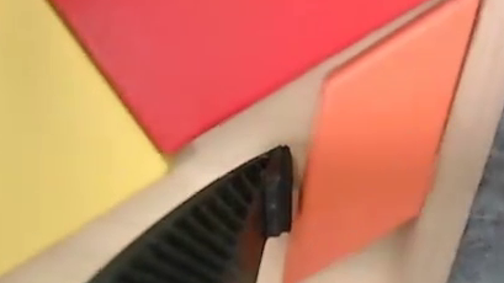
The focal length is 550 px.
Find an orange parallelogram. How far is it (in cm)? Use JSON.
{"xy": [386, 138], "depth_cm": 11.3}
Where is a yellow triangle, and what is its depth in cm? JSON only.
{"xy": [10, 112], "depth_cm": 10.7}
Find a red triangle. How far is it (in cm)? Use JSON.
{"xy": [195, 1], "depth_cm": 10.3}
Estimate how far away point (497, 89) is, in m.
0.11
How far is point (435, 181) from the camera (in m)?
0.12
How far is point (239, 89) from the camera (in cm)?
10.7
